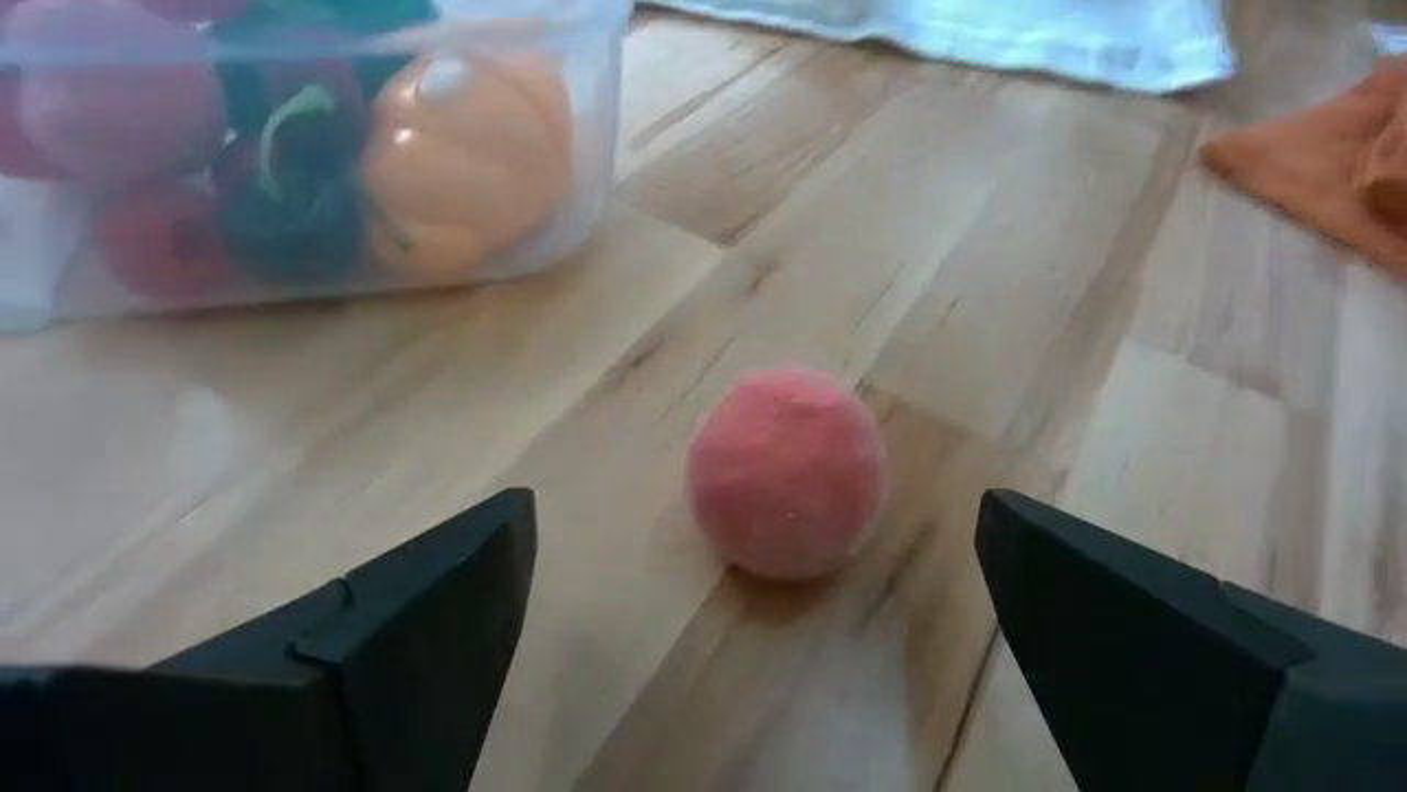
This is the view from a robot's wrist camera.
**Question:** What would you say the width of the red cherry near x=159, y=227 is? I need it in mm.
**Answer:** 21

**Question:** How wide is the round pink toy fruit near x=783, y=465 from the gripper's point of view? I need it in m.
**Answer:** 0.032

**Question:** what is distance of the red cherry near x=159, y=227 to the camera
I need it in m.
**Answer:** 0.131

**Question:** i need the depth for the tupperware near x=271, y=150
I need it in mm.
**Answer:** 129

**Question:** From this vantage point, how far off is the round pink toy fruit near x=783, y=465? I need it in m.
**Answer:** 0.105

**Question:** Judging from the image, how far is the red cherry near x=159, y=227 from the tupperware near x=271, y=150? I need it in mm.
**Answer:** 26

